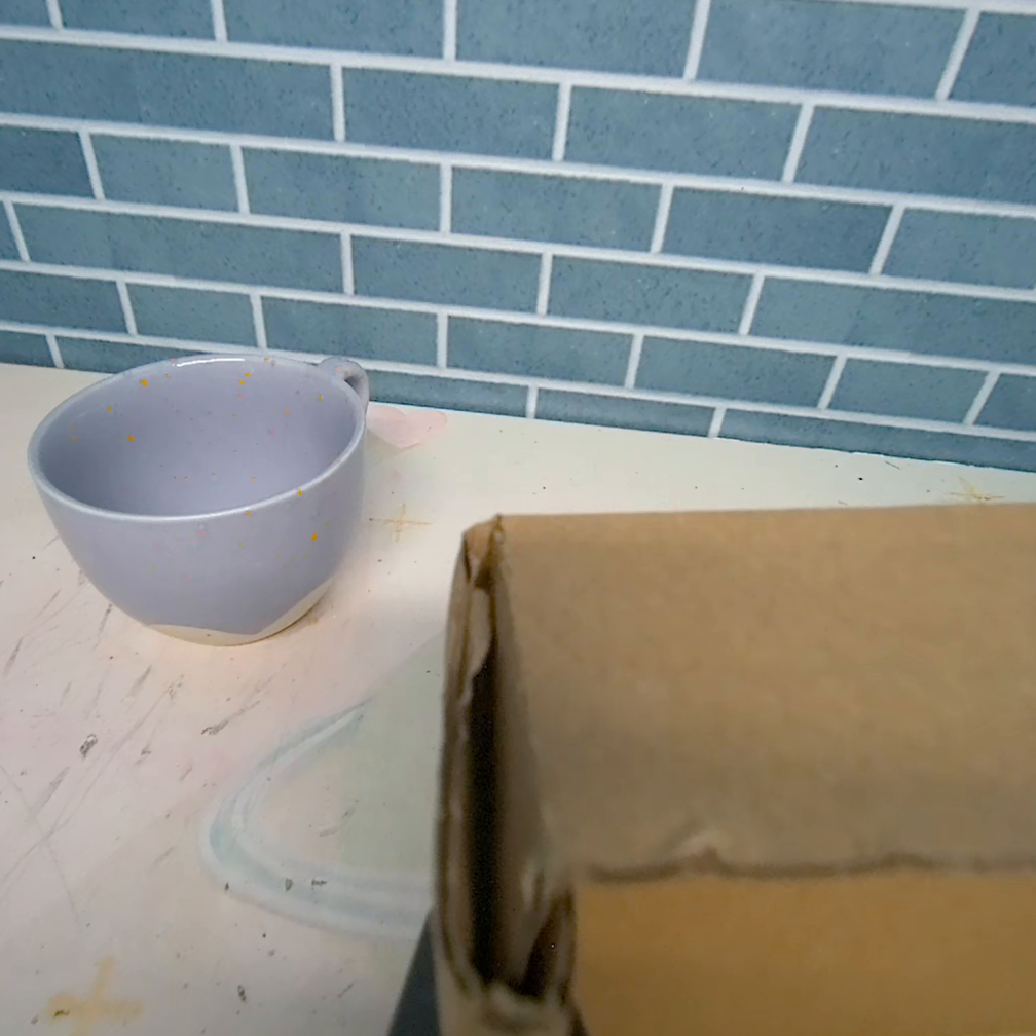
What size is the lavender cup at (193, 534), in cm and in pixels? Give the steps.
Actual size: about 12.3 cm
Opposite edges: (191, 639), (199, 356)
Apparent size = sqrt((199 - 191)^2 + (639 - 356)^2) = 283 px
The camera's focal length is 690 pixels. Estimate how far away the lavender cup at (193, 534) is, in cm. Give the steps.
Distance = focal length * actual size / apparent size = 690 * 12.3 / 283 = 30.0 cm
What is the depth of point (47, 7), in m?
0.378
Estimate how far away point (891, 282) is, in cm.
41.1
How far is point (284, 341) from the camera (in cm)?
47.9
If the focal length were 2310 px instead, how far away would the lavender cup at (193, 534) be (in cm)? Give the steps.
Distance = focal length * actual size / apparent size = 2310 * 12.3 / 283 = 100.4 cm
